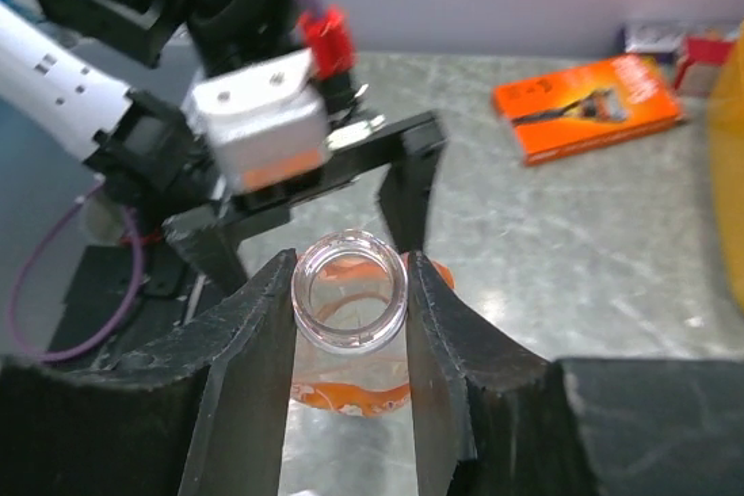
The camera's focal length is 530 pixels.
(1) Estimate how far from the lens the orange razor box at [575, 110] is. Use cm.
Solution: I'd say 58.3 cm.
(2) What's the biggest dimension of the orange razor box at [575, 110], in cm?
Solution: Roughly 18.4 cm at its longest.
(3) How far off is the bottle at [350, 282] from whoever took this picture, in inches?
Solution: Roughly 5.3 in.
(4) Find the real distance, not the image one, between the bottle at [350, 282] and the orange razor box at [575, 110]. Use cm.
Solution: Close to 51.7 cm.
